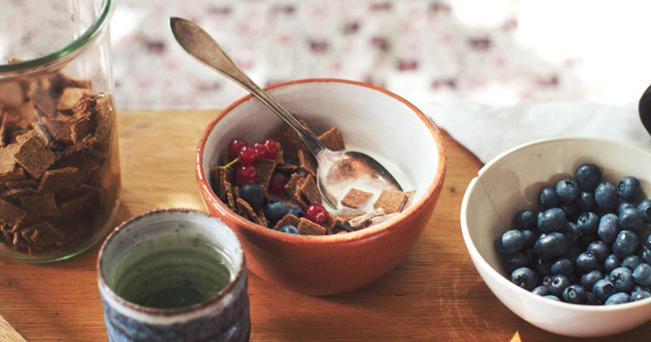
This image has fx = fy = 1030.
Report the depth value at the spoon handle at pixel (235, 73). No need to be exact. 611 mm
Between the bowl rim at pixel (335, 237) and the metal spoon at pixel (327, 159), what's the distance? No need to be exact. 106 mm
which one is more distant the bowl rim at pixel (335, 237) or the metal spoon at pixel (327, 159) the metal spoon
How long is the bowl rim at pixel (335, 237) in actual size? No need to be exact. 132 mm
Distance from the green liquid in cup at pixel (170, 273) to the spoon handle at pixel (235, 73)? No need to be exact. 145 mm
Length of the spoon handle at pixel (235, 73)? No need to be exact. 120 mm
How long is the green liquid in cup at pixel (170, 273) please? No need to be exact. 60 mm
